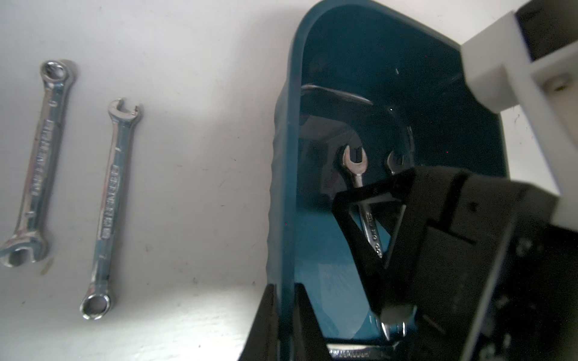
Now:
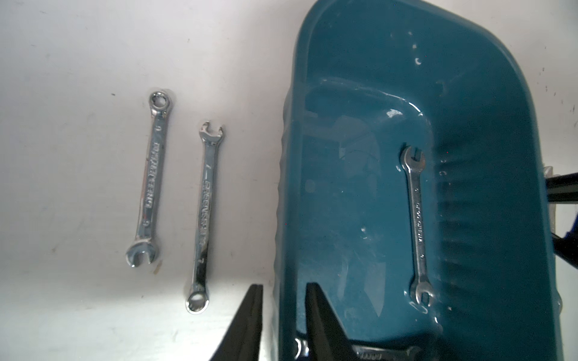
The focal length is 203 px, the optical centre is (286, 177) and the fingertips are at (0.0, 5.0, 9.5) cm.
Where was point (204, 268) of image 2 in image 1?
[108, 265]
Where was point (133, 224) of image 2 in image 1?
[14, 215]
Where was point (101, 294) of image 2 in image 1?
out of view
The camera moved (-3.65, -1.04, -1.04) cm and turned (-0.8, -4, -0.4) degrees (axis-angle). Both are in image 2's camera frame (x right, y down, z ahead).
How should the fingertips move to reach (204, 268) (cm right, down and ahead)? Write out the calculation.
Same point in image 1: (108, 265)
Lens distortion: small
With the camera's turn undone = (108, 265) rotated by (0.8, 4, 0.4) degrees = (132, 256)
Shift in x = 132 - 204 = -72 px
Pixels from centre = 132 - 286 = -154 px
Depth = (focal length * move right - pixels from centre * move ahead) / shift = (203 * (-3.65) - (-154) * (-1.04)) / (-72) = (-740.95 - 160.16) / (-72) = -901.11 / (-72) = 12.5 cm
Right of the camera ≈ -5.1 cm
Down from the camera ≈ 5.3 cm
Offset = (right, down, depth) - fingertips = (-5.1, 5.3, 12.5) - (0.0, 5.0, 9.5) = (-5.1, 0.3, 3.0) cm
Between the fingers? no
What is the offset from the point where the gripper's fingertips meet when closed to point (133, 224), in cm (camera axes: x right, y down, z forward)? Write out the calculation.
Same point in image 1: (14, 215)
Lens distortion: small
With the camera's turn undone = (14, 215) rotated by (0.8, 4, 0.4) degrees = (51, 207)
Shift in x = 51 - 133 = -82 px
Pixels from centre = 51 - 286 = -235 px
Depth = (focal length * move right - pixels from centre * move ahead) / shift = (203 * (-3.65) - (-235) * (-1.04)) / (-82) = (-740.95 - 244.4) / (-82) = -985.35 / (-82) = 12.0 cm
Right of the camera ≈ -9.1 cm
Down from the camera ≈ 2.6 cm
Offset = (right, down, depth) - fingertips = (-9.1, 2.6, 12.0) - (0.0, 5.0, 9.5) = (-9.1, -2.4, 2.5) cm
Between the fingers? no
